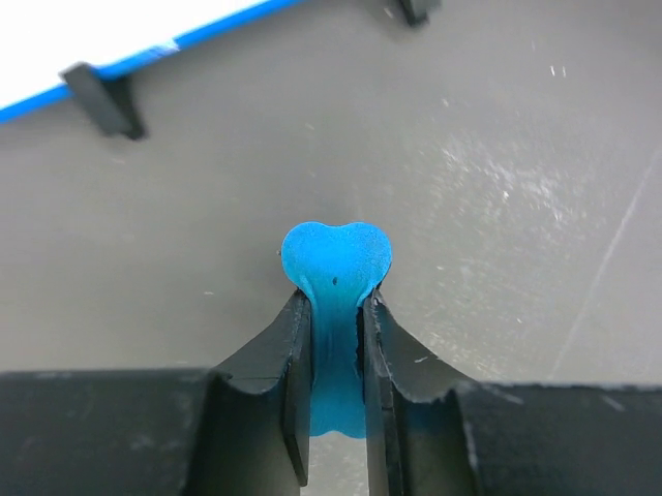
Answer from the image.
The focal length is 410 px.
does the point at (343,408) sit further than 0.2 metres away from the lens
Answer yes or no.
no
